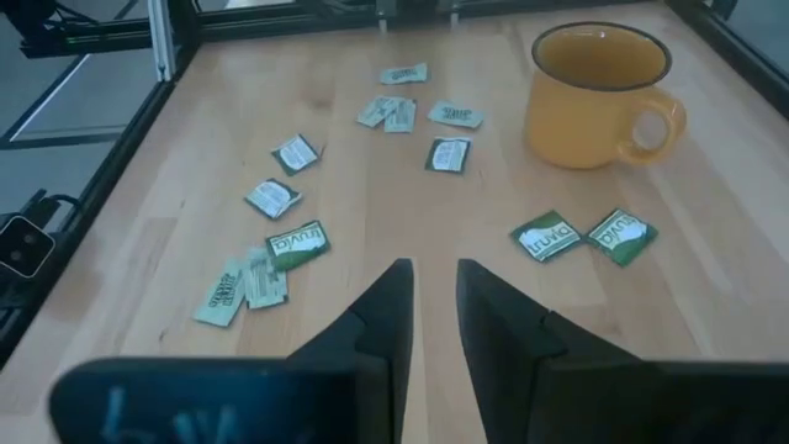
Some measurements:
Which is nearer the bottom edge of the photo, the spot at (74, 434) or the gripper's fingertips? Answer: the spot at (74, 434)
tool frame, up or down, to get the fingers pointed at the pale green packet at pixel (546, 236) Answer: down
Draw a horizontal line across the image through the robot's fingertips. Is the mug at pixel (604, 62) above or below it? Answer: above
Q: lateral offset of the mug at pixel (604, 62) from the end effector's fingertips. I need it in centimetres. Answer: right: 19.0 centimetres
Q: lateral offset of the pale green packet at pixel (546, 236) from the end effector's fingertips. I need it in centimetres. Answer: right: 11.8 centimetres
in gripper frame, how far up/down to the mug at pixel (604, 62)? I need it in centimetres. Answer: up: 6.5 centimetres
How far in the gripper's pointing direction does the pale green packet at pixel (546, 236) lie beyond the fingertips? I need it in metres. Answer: 0.215 metres
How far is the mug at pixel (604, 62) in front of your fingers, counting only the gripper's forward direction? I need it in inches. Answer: 12.3 inches
